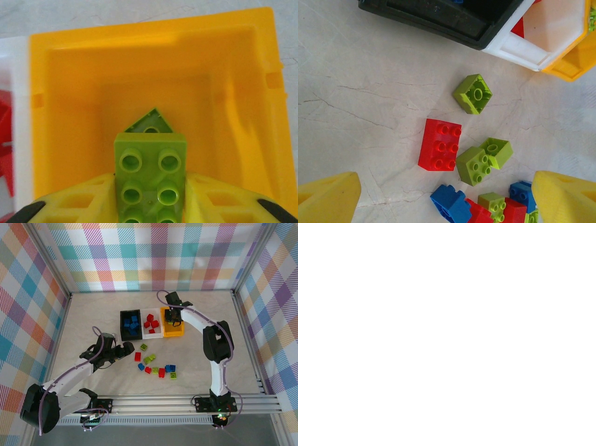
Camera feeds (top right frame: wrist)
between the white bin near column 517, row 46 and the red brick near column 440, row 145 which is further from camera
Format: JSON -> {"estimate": "white bin"}
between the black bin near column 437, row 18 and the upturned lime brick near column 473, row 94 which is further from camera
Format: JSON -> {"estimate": "upturned lime brick"}
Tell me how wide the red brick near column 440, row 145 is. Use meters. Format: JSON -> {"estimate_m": 0.036}
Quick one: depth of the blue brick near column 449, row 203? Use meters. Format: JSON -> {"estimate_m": 0.174}
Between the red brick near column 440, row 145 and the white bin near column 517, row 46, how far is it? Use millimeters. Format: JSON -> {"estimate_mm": 138}
